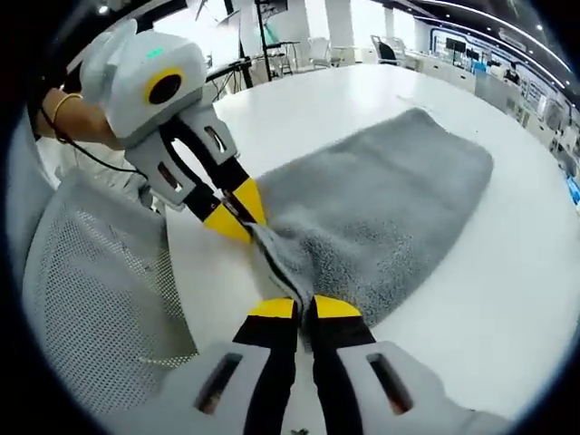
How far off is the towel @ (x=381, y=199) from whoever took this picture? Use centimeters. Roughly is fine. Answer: Somewhere near 17 cm.
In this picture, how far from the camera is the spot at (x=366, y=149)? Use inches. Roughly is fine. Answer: Around 9 in.
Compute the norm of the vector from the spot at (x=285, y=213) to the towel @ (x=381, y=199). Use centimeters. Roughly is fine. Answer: About 9 cm, straight-line.
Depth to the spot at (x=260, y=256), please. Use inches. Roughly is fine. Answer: Depth: 7 in.
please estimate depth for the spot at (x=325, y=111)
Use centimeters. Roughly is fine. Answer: 34 cm from the camera.
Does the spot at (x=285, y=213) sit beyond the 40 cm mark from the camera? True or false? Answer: false
